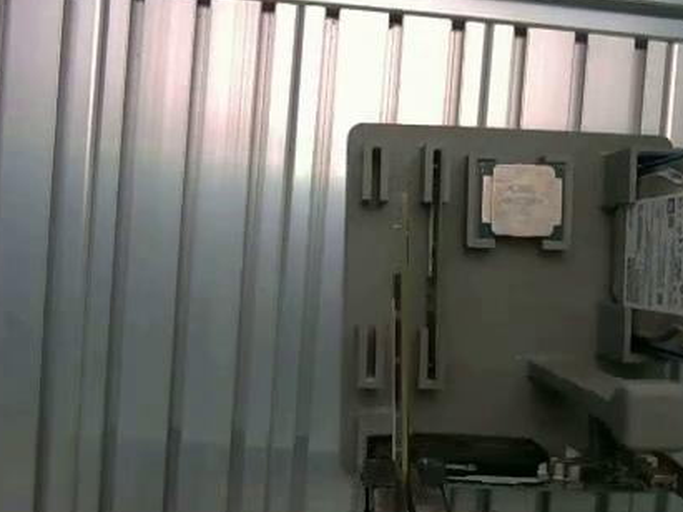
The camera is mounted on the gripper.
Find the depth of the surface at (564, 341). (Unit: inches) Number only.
15.9
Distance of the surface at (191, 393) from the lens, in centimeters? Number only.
40.8
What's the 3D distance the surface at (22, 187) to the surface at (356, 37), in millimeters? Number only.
226
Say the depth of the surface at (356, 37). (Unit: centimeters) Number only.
41.5
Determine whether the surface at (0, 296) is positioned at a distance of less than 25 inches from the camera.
Yes.
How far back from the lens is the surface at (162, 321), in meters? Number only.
0.409
